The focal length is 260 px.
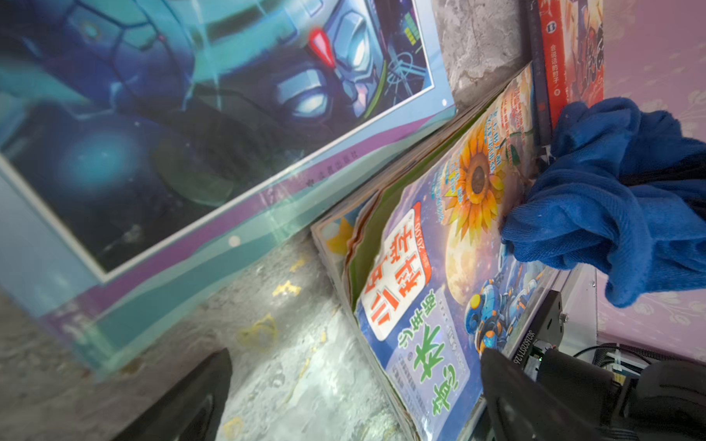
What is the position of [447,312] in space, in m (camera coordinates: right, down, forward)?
(0.060, 0.054, 0.167)

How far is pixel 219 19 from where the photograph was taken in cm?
8.0

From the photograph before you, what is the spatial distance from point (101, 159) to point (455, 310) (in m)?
0.184

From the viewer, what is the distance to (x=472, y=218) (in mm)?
175

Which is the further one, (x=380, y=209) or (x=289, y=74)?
(x=380, y=209)

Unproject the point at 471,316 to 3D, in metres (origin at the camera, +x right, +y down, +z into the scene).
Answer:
(0.084, 0.064, 0.187)

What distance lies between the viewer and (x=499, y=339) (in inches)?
8.71

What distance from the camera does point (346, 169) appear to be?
0.116m

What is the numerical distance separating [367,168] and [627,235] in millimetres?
164

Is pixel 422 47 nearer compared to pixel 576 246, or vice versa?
pixel 422 47

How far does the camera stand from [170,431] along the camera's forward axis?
0.226 feet

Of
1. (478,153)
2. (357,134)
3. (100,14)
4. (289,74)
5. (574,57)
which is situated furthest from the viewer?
(574,57)

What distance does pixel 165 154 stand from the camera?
0.076 metres

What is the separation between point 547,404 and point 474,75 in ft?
0.630

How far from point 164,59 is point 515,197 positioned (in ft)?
0.789

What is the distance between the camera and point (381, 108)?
12.3cm

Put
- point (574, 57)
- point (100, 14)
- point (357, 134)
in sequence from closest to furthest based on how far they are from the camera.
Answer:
point (100, 14)
point (357, 134)
point (574, 57)

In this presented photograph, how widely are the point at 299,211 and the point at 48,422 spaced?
8.9cm

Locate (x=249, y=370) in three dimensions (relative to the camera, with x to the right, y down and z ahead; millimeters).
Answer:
(-42, 57, 108)

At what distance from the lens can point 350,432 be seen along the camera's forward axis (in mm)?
149

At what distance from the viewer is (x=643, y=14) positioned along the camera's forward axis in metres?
0.361

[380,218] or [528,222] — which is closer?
[380,218]

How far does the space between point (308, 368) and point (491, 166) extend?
169mm
